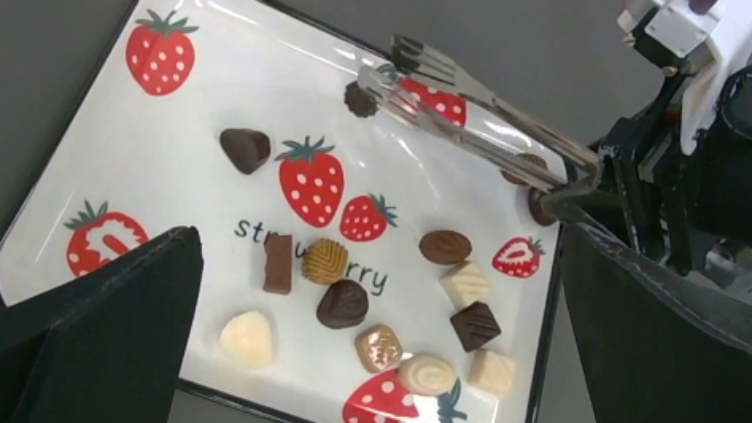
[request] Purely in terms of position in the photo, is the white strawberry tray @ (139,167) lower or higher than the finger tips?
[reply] The white strawberry tray @ (139,167) is higher in the photo.
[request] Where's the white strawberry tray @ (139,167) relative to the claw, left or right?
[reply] My answer: left.
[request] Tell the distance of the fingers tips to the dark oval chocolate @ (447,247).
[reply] Around 29.5 cm to the dark oval chocolate @ (447,247).
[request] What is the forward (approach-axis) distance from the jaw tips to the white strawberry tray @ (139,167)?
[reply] Approximately 16.8 cm.
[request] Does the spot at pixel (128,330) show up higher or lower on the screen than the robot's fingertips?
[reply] In the picture, the spot at pixel (128,330) appears lower than the robot's fingertips.
